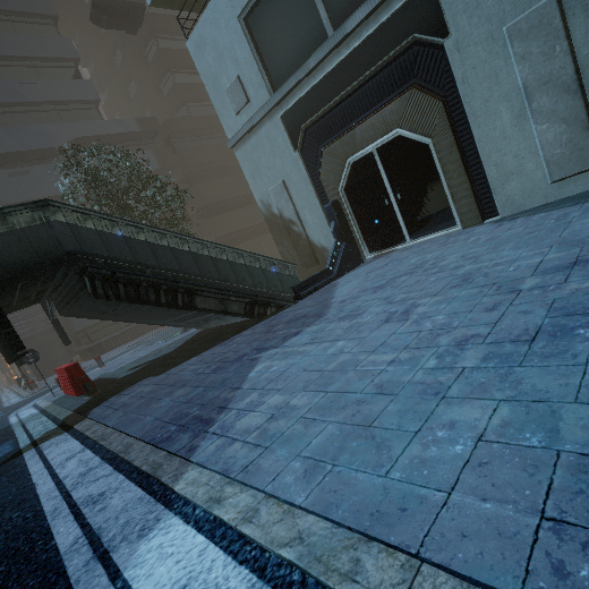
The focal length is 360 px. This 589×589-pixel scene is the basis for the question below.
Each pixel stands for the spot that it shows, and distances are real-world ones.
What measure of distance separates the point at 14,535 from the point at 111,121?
30.1 m

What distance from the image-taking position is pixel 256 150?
46.7 ft

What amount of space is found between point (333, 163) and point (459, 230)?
15.2 ft

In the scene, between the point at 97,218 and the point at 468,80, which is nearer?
the point at 97,218

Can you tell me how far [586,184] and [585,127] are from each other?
1160 millimetres

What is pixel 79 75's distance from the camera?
28.4m

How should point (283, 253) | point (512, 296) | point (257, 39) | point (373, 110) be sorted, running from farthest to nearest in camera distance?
point (283, 253), point (257, 39), point (373, 110), point (512, 296)

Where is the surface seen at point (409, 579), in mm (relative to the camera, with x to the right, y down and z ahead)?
(493, 1216, 1477)

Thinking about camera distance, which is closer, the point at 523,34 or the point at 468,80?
the point at 523,34

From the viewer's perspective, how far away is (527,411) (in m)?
2.05

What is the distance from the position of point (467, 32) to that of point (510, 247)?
5.62m

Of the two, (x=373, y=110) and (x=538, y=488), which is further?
(x=373, y=110)

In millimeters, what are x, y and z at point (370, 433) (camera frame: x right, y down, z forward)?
(561, 1009, 2568)

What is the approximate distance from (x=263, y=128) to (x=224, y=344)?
8.77 m

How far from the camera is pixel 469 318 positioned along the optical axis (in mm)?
3751

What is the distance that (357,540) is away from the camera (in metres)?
1.78

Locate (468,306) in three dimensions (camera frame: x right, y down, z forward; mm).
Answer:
(2047, 140, 4111)

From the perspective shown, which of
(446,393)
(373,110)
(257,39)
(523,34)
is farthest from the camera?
(257,39)

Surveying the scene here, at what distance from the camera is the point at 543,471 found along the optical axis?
5.34 feet

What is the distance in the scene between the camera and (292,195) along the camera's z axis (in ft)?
45.3

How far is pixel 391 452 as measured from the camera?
227 cm

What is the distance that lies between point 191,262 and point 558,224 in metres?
7.59

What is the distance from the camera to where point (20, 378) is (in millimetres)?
23600
